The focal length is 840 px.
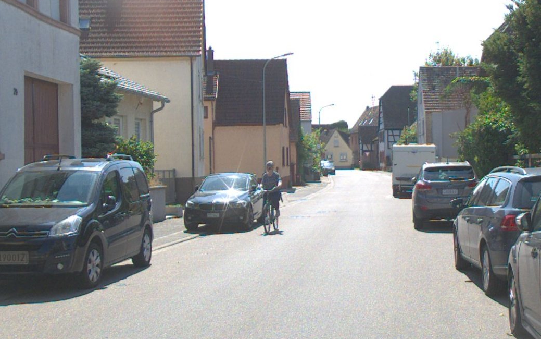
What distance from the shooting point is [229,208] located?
22704 millimetres

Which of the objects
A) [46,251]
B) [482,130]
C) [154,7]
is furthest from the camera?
[154,7]

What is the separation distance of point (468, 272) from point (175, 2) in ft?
104

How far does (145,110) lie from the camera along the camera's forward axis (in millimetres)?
33062

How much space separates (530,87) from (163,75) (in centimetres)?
2361

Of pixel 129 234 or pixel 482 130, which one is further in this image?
pixel 482 130

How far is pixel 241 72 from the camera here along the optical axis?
6131 centimetres

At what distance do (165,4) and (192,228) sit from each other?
20878 millimetres

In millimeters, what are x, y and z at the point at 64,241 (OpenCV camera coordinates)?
(-2707, 898, 11184)

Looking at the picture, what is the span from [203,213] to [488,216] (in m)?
13.6

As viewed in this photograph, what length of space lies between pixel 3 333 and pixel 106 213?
12.6ft

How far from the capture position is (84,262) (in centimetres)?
1148

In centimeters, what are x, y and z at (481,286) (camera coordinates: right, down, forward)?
(276, 146, 1089)

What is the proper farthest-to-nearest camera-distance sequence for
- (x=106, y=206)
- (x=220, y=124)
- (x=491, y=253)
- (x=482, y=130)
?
(x=220, y=124) → (x=482, y=130) → (x=106, y=206) → (x=491, y=253)

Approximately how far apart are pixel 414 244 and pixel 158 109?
23.9 m

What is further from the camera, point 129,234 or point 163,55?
point 163,55

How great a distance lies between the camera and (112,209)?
1258cm

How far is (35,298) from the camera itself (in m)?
11.3

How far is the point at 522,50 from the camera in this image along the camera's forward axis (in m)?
19.6

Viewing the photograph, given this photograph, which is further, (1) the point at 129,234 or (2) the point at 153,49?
(2) the point at 153,49

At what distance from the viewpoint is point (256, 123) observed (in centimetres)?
5847

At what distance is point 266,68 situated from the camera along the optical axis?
61486mm

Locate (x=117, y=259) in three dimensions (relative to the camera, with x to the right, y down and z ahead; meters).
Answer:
(-2.32, 1.30, 12.86)
